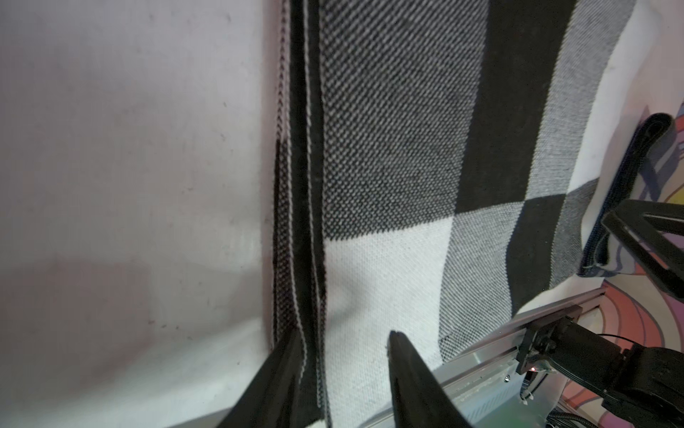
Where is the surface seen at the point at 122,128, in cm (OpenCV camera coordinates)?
(-6.2, -2.2, 6.7)

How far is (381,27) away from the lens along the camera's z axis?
78 millimetres

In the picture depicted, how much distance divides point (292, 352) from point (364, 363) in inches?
2.08

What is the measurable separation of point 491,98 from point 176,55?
0.125 m

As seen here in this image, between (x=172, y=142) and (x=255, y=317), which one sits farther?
(x=255, y=317)

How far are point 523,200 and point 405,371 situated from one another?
143 millimetres

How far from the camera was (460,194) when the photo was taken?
0.399 ft

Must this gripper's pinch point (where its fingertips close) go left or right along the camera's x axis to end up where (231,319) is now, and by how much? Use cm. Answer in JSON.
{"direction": "left", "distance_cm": 4.6}

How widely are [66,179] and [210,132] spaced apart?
1.48 inches

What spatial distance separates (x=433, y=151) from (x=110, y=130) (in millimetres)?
110

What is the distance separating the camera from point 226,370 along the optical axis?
10.4 centimetres

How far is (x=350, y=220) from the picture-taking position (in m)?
0.096

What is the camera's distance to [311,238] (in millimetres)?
94

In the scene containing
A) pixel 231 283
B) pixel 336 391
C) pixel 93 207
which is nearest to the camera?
pixel 93 207

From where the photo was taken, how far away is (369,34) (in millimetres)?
77

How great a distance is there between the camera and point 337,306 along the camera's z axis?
0.106 meters

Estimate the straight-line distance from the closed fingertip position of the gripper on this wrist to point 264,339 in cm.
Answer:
3.9

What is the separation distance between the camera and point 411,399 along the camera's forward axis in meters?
0.067

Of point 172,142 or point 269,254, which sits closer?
point 172,142

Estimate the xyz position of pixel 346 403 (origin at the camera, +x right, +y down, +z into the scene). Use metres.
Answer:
(0.002, 0.091, 0.121)

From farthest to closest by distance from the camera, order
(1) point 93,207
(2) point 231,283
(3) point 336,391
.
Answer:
(3) point 336,391, (2) point 231,283, (1) point 93,207

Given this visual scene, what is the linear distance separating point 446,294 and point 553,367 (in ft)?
1.173

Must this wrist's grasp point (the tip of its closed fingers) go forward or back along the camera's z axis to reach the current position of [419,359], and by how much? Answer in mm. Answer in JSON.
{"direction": "back", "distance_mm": 19}

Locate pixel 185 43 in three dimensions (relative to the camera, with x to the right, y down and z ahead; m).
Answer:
(-0.045, -0.045, 0.069)

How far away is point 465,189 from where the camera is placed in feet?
0.400

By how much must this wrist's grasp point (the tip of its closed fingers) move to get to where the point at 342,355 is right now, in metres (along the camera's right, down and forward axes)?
(0.000, 0.014, 0.019)

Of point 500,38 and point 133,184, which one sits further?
point 500,38
